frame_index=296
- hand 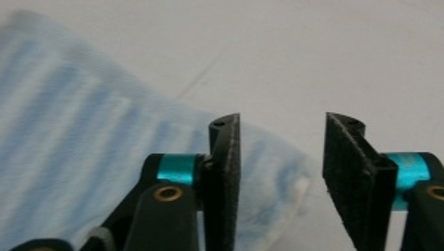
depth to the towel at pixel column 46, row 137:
7 in.
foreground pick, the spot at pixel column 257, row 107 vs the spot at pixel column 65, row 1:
The spot at pixel column 257, row 107.
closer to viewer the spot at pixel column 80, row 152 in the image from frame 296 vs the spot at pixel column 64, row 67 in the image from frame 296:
The spot at pixel column 80, row 152 in the image from frame 296.
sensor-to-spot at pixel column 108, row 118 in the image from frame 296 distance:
7 in.
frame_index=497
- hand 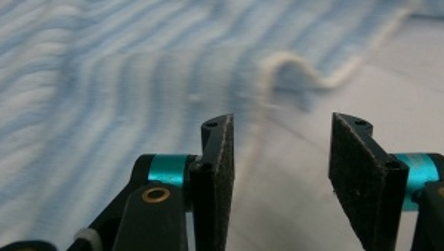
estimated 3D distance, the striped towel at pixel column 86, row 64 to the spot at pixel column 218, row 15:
3 in.
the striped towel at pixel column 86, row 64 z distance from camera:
7 in.
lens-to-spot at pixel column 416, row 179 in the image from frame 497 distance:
3 in.
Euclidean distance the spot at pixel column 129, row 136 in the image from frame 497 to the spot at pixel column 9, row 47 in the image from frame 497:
4 in.
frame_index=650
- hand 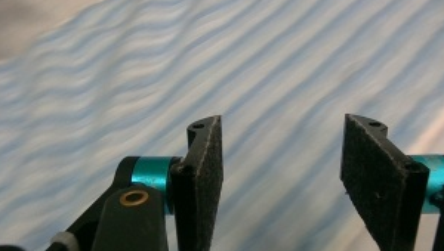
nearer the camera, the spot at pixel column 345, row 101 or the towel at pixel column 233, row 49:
The spot at pixel column 345, row 101.
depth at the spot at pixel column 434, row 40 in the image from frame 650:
7 in.
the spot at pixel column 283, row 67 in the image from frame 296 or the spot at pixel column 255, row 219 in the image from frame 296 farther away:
The spot at pixel column 283, row 67 in the image from frame 296.
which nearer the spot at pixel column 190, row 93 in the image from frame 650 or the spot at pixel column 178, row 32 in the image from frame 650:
The spot at pixel column 190, row 93 in the image from frame 650.
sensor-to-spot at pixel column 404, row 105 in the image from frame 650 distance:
6 in.
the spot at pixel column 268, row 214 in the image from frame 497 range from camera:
5 in.
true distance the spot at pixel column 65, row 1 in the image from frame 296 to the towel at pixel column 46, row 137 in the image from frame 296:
5 in.
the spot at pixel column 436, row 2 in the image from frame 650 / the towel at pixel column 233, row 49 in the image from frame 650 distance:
5 in.
